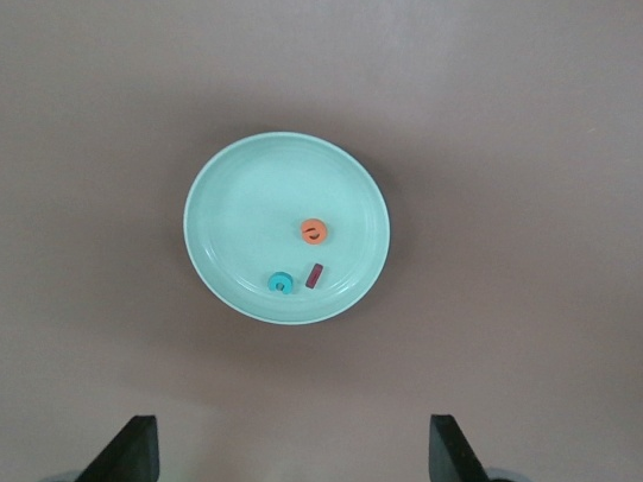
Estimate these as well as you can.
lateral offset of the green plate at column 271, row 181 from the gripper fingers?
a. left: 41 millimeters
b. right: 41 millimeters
a.
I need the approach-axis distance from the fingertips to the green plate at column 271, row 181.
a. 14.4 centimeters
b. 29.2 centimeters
b.
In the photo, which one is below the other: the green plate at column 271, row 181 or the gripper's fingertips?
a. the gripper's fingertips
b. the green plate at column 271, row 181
a.
